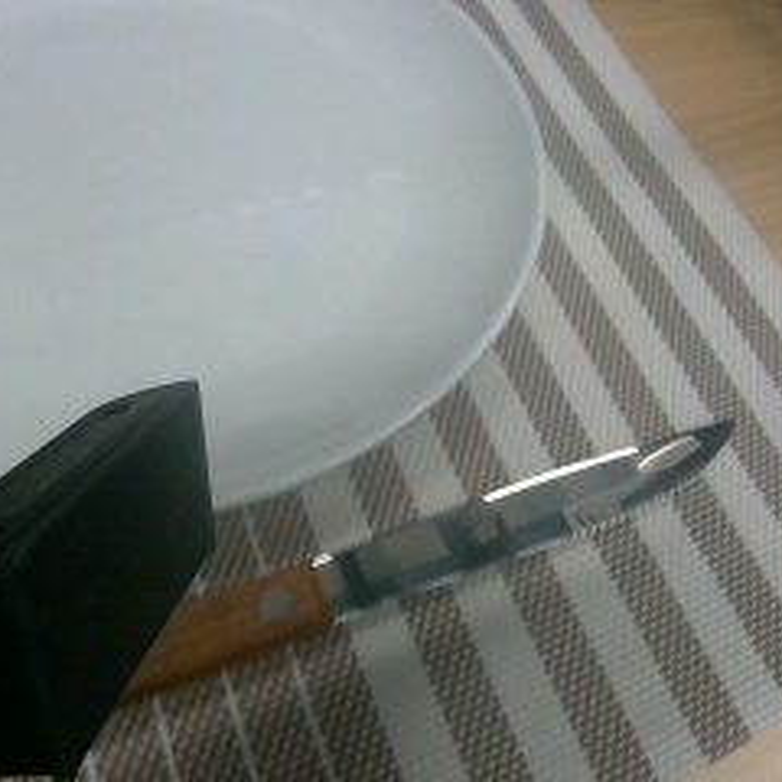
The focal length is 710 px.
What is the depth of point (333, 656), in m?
0.139
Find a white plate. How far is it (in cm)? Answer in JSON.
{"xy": [122, 197], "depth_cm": 18.3}
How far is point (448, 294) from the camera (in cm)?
17.3
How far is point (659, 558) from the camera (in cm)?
15.9
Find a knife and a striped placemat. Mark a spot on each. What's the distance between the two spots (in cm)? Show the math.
Knife: at (229, 627), depth ≈ 12.9 cm
Striped placemat: at (601, 663), depth ≈ 14.7 cm
Difference across the image ≈ 7.2 cm
Depth difference = 14.7 − 12.9 = 1.8 cm
Distance = √(difference across the image² + depth difference²) = √(7.2² + 1.8²) = 7.4 cm
